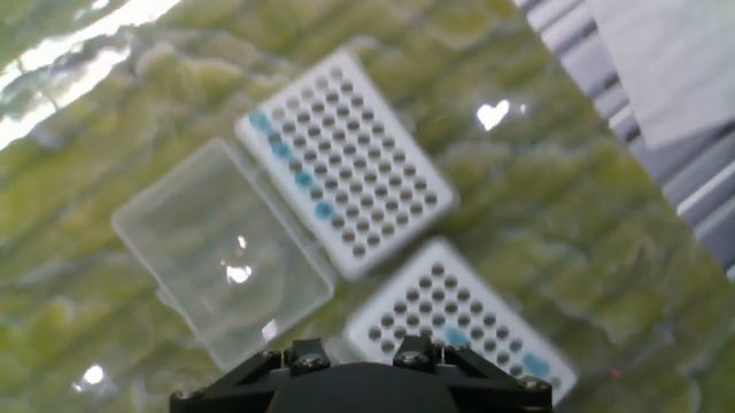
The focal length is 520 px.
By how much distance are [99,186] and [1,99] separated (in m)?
0.085

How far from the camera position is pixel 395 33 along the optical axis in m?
0.350

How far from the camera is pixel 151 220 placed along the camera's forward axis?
33.5 cm

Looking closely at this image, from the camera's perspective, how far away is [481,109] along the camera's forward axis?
35.0cm

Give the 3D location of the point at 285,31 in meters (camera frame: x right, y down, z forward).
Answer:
(-0.057, -0.114, 0.347)

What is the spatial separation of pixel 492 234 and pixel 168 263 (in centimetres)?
21.2

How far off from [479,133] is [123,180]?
0.235 m

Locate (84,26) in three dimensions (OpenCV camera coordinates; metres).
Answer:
(-0.187, -0.115, 0.340)

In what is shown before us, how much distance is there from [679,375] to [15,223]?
444mm

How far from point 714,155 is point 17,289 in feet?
1.538

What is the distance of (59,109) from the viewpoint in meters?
0.337

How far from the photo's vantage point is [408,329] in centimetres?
28.7

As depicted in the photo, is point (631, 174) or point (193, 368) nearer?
point (193, 368)

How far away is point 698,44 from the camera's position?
36.0 cm

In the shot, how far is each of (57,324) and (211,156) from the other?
14.2cm

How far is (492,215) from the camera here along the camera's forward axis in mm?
346

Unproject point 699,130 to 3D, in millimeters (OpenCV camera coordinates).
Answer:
(226, -49, 358)

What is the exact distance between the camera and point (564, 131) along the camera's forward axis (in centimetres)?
35.2

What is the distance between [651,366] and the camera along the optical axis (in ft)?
1.134
